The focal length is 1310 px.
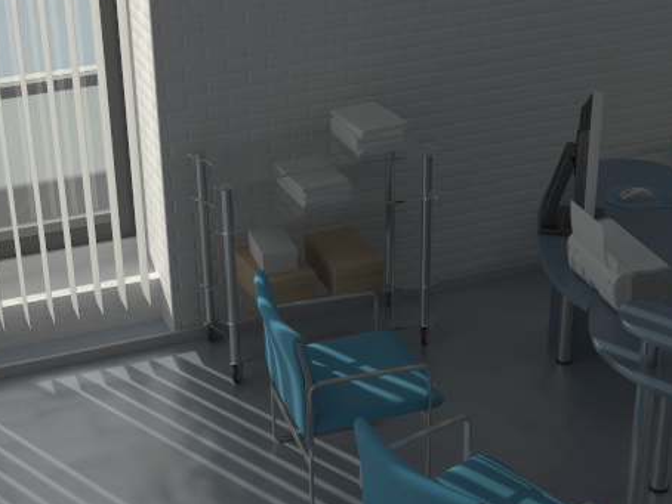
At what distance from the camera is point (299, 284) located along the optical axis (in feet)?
16.4

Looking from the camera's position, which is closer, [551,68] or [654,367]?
[654,367]

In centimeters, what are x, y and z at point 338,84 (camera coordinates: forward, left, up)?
(523, -1, 66)

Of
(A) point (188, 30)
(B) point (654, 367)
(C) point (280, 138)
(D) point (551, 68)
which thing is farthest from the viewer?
(D) point (551, 68)

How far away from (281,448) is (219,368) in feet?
2.01

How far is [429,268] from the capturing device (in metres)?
5.20

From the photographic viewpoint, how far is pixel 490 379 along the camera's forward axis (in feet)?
16.8

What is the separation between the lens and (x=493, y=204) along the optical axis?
18.9ft

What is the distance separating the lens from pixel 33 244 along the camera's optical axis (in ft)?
18.2

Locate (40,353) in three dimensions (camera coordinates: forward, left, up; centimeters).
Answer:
(532, 121, -42)

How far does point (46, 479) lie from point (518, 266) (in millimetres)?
2383

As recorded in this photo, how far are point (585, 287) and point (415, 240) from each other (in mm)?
1563

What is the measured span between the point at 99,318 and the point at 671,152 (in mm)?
2591

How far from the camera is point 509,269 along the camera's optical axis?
19.3 feet

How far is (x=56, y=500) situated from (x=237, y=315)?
3.26 ft

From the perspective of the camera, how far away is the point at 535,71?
555 centimetres

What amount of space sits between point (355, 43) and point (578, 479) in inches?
73.5

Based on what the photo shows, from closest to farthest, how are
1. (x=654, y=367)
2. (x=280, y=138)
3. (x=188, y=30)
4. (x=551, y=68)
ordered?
(x=654, y=367), (x=188, y=30), (x=280, y=138), (x=551, y=68)

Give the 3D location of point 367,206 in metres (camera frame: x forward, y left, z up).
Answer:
(4.99, -0.12, 0.17)

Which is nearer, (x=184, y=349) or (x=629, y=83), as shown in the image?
(x=184, y=349)

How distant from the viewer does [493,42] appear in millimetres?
5419

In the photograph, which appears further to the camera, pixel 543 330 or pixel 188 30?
pixel 543 330

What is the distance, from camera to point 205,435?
4.79 metres
